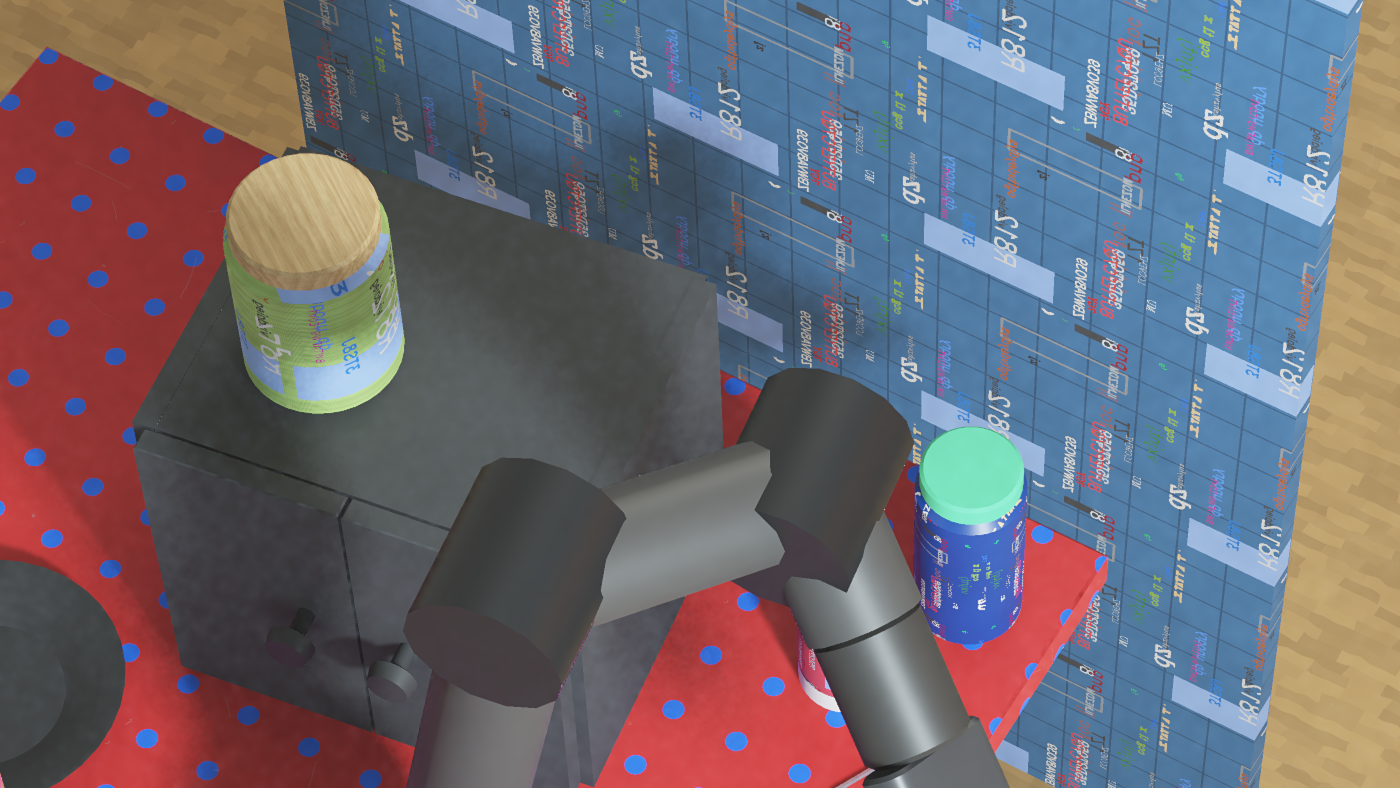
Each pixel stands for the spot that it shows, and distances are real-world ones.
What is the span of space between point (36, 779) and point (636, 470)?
0.40 metres

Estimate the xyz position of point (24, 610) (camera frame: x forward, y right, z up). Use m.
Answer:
(2.810, -0.382, -0.123)

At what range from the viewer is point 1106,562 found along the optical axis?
2.83 meters

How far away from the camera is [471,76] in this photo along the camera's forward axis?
10.796 ft

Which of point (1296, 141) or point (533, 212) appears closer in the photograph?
point (1296, 141)

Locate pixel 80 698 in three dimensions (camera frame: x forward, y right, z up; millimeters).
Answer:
(2777, -347, -170)

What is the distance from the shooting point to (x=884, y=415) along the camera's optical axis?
7.670 feet

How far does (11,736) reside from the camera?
109.07 inches

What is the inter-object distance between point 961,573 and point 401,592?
1.043 feet

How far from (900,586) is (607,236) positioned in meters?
1.05

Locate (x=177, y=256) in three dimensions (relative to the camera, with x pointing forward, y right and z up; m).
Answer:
(2.956, -0.311, 0.082)

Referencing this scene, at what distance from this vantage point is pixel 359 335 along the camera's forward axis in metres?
2.56

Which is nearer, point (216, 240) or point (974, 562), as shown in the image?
point (974, 562)

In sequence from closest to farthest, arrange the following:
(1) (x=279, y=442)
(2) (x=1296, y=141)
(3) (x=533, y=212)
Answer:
(1) (x=279, y=442)
(2) (x=1296, y=141)
(3) (x=533, y=212)

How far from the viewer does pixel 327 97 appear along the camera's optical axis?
341.6 centimetres

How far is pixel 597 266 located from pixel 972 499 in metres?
0.24

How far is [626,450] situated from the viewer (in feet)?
8.52

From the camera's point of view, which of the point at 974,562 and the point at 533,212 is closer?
the point at 974,562

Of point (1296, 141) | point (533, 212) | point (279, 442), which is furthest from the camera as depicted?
point (533, 212)

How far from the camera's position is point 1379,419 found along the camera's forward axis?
12.382 feet

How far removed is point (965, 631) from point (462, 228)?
0.37 m

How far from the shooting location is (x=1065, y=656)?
3.45 metres

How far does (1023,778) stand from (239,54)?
91.0 cm
